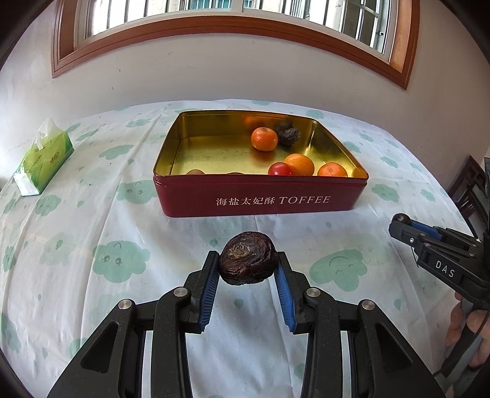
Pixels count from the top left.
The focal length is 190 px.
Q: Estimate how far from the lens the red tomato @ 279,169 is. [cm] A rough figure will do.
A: roughly 21cm
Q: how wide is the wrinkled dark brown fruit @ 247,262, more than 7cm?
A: no
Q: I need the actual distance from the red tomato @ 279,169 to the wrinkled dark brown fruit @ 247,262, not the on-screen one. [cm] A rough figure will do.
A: roughly 14cm
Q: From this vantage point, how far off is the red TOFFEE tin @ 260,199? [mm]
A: roughly 181mm
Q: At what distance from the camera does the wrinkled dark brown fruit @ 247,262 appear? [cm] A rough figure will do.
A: roughly 10cm
